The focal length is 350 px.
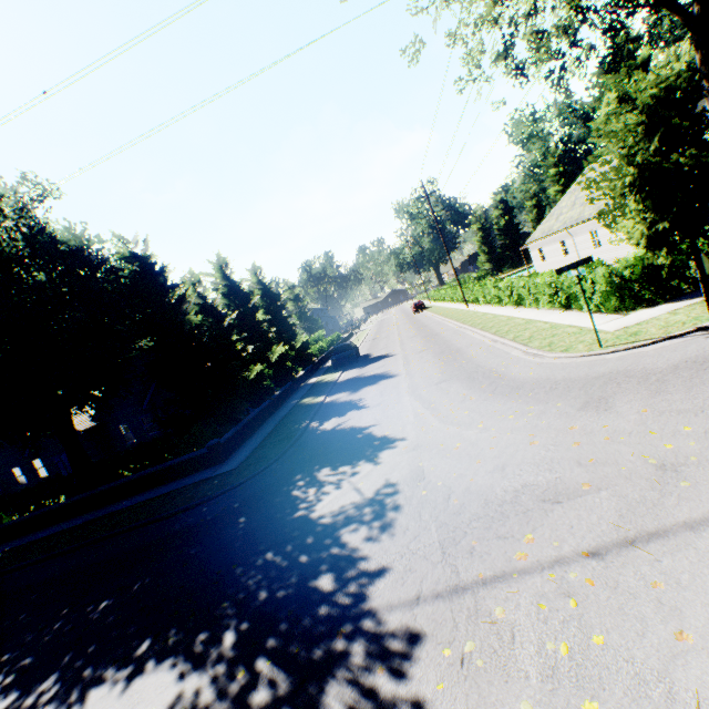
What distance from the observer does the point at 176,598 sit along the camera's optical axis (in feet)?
21.0

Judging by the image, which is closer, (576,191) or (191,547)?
(191,547)

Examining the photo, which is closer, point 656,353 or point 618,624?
point 618,624

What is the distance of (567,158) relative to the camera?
66688mm

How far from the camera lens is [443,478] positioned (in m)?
6.77

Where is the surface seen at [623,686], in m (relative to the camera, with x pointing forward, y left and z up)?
(2.81, -2.13, -2.63)

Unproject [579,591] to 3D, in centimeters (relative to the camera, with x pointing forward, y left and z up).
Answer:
(368, -234, -245)

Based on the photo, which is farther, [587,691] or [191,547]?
[191,547]

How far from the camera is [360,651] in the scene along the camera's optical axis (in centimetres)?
399

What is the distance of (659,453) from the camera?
16.8ft

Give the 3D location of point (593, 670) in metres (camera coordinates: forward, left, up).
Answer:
(2.99, -2.01, -2.66)

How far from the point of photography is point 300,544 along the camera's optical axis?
6512mm

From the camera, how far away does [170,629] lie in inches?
223

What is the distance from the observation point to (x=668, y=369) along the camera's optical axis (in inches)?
289

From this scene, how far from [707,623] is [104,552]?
12.8 m

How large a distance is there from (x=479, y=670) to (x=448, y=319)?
91.5 feet

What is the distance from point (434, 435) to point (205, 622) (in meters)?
5.79

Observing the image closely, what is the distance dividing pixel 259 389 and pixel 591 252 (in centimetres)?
2791

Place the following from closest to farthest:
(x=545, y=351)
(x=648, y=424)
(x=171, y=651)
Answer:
(x=171, y=651), (x=648, y=424), (x=545, y=351)

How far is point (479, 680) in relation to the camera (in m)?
3.25

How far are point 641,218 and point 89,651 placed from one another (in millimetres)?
14373

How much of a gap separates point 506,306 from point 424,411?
16.4 meters

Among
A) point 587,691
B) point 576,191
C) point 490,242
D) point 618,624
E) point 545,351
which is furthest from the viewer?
point 490,242
